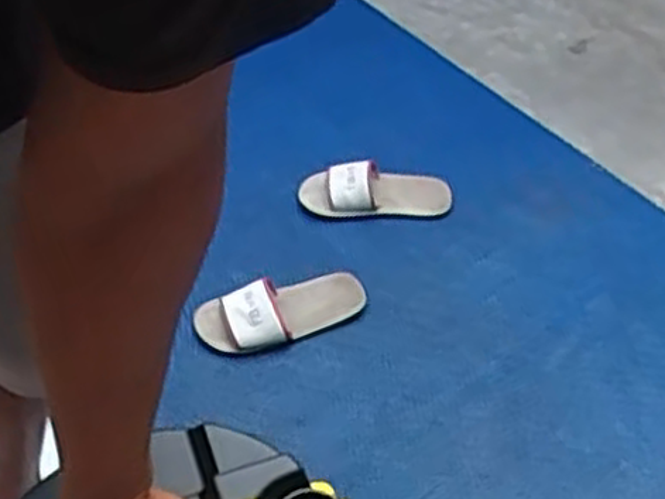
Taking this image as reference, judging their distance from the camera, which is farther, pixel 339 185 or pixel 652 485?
pixel 339 185

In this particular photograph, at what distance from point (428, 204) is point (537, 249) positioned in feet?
0.65

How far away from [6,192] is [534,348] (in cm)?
94.7

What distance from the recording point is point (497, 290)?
1524 mm

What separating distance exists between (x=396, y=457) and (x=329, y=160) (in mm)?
546

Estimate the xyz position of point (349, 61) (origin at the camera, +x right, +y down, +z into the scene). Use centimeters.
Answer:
(3.1, -34.2, 170.9)

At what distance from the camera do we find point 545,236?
5.196ft

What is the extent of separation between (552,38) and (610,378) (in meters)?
0.76

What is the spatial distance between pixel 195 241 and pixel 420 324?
1041 mm

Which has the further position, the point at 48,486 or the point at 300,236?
the point at 300,236

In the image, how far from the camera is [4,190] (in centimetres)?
69.9

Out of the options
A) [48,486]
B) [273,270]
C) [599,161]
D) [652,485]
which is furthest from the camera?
[599,161]

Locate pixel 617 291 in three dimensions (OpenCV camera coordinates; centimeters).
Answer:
(46.1, 6.9, 152.1)

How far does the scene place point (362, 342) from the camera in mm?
1426

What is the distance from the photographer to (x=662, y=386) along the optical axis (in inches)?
55.54

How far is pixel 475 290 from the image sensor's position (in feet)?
5.00

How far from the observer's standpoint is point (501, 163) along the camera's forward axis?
1.66 m

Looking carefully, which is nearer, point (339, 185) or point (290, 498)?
point (290, 498)

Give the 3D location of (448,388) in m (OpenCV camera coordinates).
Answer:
(0.170, 0.202, 1.394)

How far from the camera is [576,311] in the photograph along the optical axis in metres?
1.50

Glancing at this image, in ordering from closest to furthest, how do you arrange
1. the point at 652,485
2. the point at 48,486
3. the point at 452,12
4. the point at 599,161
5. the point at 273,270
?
the point at 48,486 → the point at 652,485 → the point at 273,270 → the point at 599,161 → the point at 452,12

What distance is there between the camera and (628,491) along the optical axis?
1309 millimetres

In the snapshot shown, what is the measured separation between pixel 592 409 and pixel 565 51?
0.78 metres
